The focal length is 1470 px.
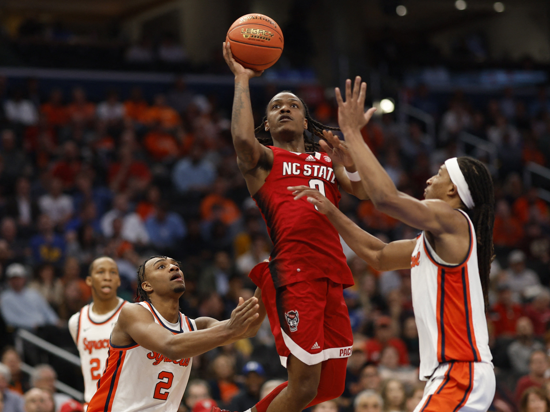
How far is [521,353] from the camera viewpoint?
22.0 m

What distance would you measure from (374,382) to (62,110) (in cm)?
1303

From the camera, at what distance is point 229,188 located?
2938 centimetres

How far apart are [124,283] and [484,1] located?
2779 centimetres

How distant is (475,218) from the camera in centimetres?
880

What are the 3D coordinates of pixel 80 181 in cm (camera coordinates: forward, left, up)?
(2596, 343, 43)

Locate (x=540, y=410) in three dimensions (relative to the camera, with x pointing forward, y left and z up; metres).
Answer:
(16.36, -2.95, -2.27)

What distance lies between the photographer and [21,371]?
18785 mm

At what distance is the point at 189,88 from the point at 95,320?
73.8 feet

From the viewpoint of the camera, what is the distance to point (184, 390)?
10259 mm

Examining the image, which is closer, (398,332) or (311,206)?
(311,206)

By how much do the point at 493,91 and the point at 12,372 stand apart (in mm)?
25485

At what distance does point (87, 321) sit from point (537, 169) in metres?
24.6

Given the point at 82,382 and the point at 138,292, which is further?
the point at 82,382

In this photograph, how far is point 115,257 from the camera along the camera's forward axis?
2260 cm

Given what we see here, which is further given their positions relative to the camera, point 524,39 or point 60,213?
point 524,39

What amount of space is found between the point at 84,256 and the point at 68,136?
623cm

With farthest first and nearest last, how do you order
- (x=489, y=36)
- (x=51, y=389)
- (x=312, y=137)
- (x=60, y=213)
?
(x=489, y=36) → (x=60, y=213) → (x=51, y=389) → (x=312, y=137)

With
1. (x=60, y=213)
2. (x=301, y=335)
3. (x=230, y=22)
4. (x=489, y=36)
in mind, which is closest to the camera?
(x=301, y=335)

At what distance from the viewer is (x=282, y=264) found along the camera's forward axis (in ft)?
30.9

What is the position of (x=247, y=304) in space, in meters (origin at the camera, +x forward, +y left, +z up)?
(8.65, 0.16, -0.58)

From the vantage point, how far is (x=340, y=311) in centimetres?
959

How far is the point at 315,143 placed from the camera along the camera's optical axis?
11.2m
